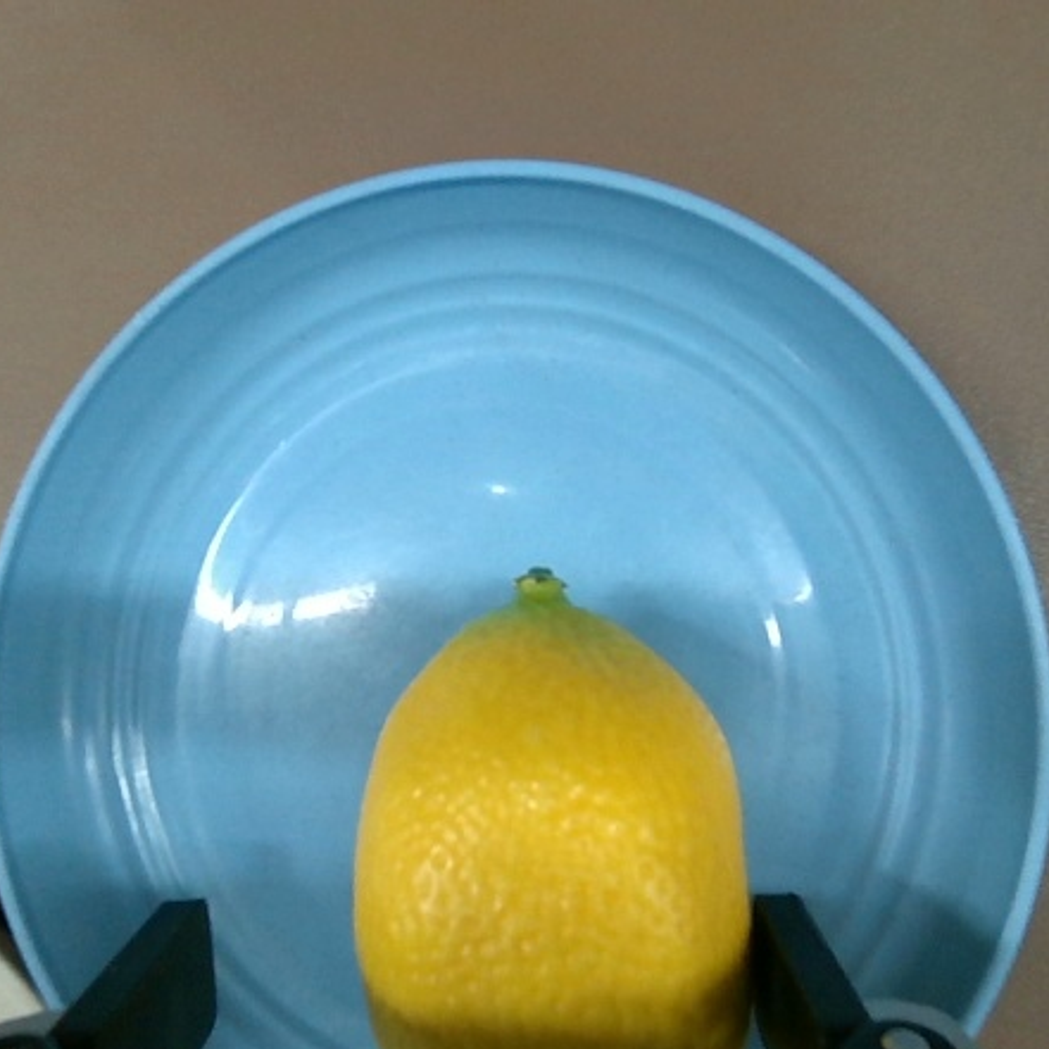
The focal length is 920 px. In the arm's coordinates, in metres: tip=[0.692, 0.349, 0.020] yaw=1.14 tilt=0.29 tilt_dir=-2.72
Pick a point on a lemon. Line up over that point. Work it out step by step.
Lemon: pixel (553, 902)
Spot straight below the gripper: (484, 910)
Gap right in the picture: about 0.022 m
Gap up in the picture: about 0.014 m
Picture right, in the arm's axes = (cos(yaw), sin(yaw)) = (cos(1.14), sin(1.14)) = (0.418, 0.909)
Picture up, in the arm's axes = (-sin(yaw), cos(yaw)) = (-0.909, 0.418)
Move = gap right * picture right + gap up * picture up = 0.022 * (0.418, 0.909) + 0.014 * (-0.909, 0.418) = (-0.004, 0.026) m
Goal = tip + move = (0.692, 0.349) + (-0.004, 0.026) = (0.688, 0.375) m
Length of the move = sqrt((-0.004)^2 + 0.026^2) = 0.026 m
Lined up already (within 0.02 m)? 0.026 >= 0.02, so no
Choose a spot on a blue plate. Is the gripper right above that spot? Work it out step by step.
Blue plate: pixel (448, 379)
Spot straight below the gripper: (484, 910)
Gap right in the picture: about -0.010 m
Gap up in the picture: about 0.101 m
Picture right, in the arm's axes = (cos(yaw), sin(yaw)) = (cos(1.14), sin(1.14)) = (0.418, 0.909)
Picture up, in the arm's axes = (-sin(yaw), cos(yaw)) = (-0.909, 0.418)
Move = gap right * picture right + gap up * picture up = -0.010 * (0.418, 0.909) + 0.101 * (-0.909, 0.418) = (-0.096, 0.033) m
Goal = tip + move = (0.692, 0.349) + (-0.096, 0.033) = (0.596, 0.382) m
Length of the move = sqrt((-0.096)^2 + 0.033^2) = 0.102 m
Lined up (within 0.02 m)? 0.102 >= 0.02, so no
